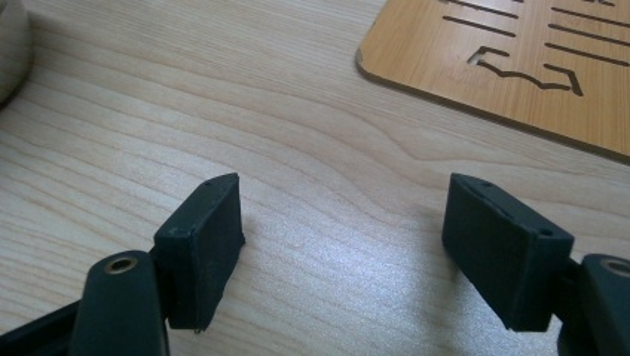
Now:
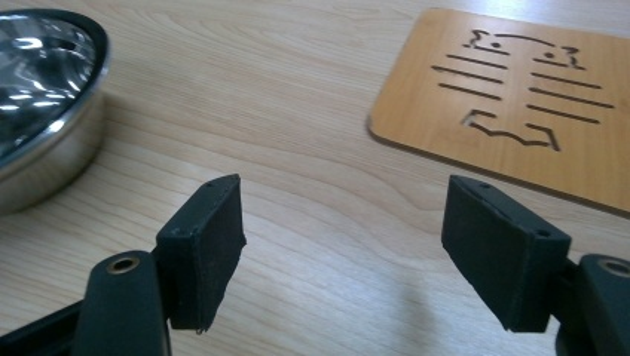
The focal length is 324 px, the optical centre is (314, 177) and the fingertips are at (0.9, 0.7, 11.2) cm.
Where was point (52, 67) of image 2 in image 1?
out of view
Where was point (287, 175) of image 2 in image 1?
[257, 116]
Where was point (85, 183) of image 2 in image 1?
[6, 120]
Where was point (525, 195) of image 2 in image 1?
[538, 145]
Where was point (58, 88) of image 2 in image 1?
out of view
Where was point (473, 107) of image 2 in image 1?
[482, 44]
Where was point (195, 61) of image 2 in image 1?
out of view
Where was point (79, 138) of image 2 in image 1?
out of view
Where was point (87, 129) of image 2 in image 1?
[8, 55]
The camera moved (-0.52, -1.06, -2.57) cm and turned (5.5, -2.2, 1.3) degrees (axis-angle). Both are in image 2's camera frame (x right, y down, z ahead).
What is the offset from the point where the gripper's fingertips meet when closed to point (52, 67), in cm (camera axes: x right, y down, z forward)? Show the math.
Match in image 1: out of view, so can't triangulate
Depth by eye ≈ 18.4 cm
Right of the camera = (x - centre x) × depth / focal length = (52 - 314) × 18.4 / 324 = -14.9 cm
Down from the camera = (y - centre y) × depth / focal length = (67 - 177) × 18.4 / 324 = -6.2 cm
From the fingertips = (right, down, depth) - fingertips = (-14.9, -6.2, 18.4) - (0.9, 0.7, 11.2) = (-15.8, -6.9, 7.2) cm
Between the fingers? no
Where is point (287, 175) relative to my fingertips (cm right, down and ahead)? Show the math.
Match in image 1: (257, 116)
Lens distortion: small
Without the rotation = (257, 116) rotated by (-5.5, 2.2, -1.3) degrees = (269, 149)
Parallax in y = 149 - 175 = -26 px
Pixels from centre = 149 - 177 = -28 px
Depth = (focal length × move down - pixels from centre × move ahead) / parallax = (324 × (-1.06) - (-28) × (-2.57)) / (-26) = (-343.44 - 71.96) / (-26) = -415.4 / (-26) = 16.0 cm
Right of the camera = (x - centre x) × depth / focal length = (287 - 314) × 16.0 / 324 = -1.3 cm
Down from the camera = (y - centre y) × depth / focal length = (175 - 177) × 16.0 / 324 = -0.1 cm
From the fingertips = (right, down, depth) - fingertips = (-1.3, -0.1, 16.0) - (0.9, 0.7, 11.2) = (-2.2, -0.8, 4.8) cm
Between the fingers? no
